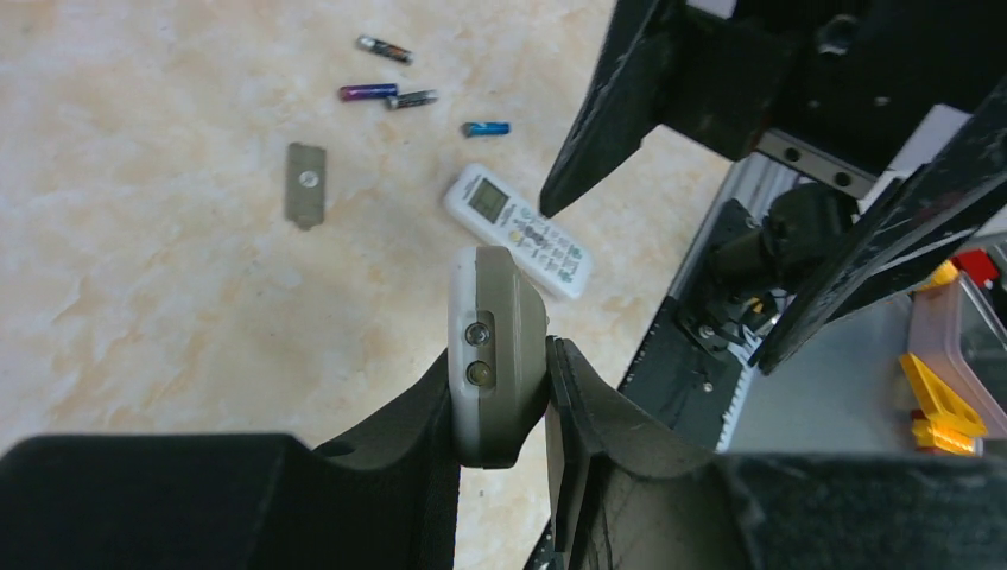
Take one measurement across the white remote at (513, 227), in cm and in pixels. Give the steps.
Physical span ≈ 13.3 cm
Opposite edges: (456, 182), (586, 286)
Apparent span = √((586 − 456)² + (286 − 182)²) = 166 px
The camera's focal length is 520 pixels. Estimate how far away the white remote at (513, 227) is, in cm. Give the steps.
Distance from the camera = focal length × physical span / apparent span = 520 × 13.3 / 166 = 41.7 cm
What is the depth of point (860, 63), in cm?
15.9
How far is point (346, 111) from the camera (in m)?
0.37
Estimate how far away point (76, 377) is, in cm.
25.4
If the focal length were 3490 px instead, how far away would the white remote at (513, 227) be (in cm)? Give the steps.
Distance from the camera = focal length × physical span / apparent span = 3490 × 13.3 / 166 = 279.6 cm
